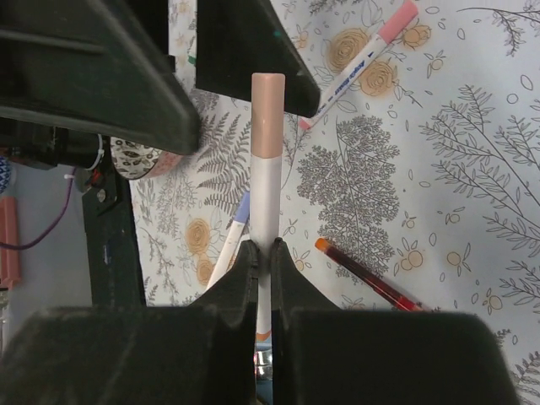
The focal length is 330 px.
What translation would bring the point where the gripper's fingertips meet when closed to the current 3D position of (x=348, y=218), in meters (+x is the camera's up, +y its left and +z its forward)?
(0.010, -0.064, 0.115)

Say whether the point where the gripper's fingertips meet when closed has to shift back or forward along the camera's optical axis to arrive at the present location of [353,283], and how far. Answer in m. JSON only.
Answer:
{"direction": "forward", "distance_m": 0.107}

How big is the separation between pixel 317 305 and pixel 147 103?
68 mm

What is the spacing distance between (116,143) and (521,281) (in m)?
0.41

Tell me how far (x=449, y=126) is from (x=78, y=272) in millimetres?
557

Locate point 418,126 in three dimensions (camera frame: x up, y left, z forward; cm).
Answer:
(5.7, -10.7, 23.8)

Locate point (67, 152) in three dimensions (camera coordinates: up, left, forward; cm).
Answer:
(7.6, 28.5, 46.3)

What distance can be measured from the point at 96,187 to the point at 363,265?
1.440ft

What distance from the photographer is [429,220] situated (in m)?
0.23

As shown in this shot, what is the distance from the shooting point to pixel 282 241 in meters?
0.14

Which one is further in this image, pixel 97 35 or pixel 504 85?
pixel 504 85

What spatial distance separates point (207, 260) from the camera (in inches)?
13.99

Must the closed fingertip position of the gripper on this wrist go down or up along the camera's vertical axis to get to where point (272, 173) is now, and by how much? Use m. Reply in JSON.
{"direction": "up", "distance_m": 0.032}

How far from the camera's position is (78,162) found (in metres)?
0.48

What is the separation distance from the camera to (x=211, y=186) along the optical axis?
36.3 centimetres

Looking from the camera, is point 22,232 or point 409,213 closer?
point 409,213

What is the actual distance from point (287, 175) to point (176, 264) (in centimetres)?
17.8

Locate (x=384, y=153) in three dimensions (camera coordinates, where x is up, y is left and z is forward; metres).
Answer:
(0.040, -0.087, 0.251)

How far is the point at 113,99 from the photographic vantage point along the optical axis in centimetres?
9.4

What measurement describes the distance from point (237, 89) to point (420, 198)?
14.9 cm

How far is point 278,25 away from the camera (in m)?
0.15

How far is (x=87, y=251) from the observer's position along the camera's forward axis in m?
0.52

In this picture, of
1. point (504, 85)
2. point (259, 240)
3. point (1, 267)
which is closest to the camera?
point (259, 240)

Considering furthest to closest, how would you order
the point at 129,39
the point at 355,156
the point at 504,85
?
the point at 355,156
the point at 504,85
the point at 129,39

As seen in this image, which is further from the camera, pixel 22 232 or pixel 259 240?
pixel 22 232

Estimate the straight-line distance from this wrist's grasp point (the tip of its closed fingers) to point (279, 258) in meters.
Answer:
0.03

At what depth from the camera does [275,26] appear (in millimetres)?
147
